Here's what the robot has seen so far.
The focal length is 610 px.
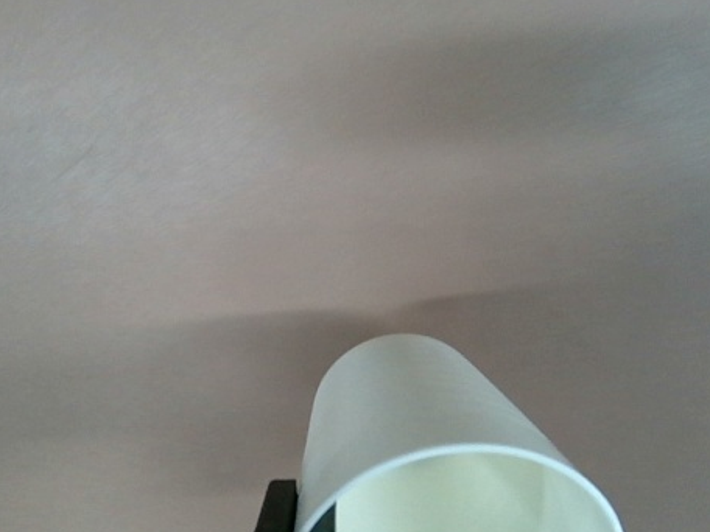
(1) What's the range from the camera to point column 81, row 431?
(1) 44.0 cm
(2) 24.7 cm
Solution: 2
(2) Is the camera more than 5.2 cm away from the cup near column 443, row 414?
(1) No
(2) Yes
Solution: 2
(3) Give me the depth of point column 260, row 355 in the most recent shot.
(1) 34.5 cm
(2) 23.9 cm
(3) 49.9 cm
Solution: 2
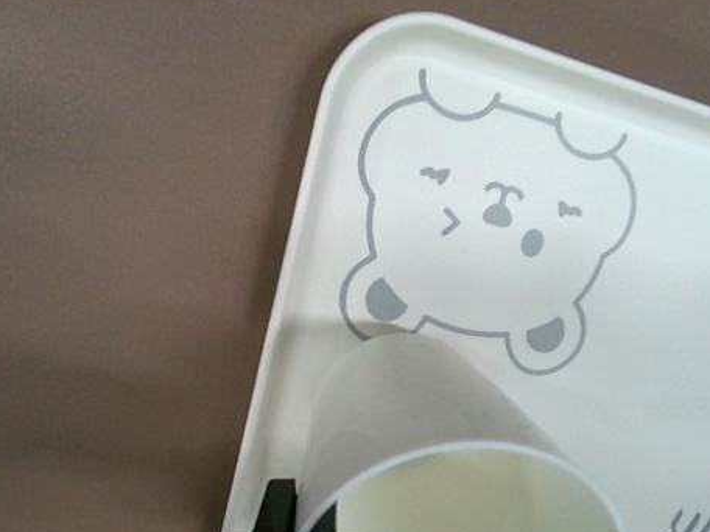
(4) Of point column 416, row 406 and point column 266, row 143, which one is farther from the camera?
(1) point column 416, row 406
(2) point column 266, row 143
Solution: 2
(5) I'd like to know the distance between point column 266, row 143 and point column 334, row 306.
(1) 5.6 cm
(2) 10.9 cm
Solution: 1
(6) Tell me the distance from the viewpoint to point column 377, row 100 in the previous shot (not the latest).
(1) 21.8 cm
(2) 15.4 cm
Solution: 1
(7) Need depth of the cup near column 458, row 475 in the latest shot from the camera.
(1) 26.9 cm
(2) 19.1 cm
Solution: 2
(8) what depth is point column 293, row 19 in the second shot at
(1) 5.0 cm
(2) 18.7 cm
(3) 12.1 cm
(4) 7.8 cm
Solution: 2
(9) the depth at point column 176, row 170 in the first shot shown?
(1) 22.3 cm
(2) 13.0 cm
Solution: 1
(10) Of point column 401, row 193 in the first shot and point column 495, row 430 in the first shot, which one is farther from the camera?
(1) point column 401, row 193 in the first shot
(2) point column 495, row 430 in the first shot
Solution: 1
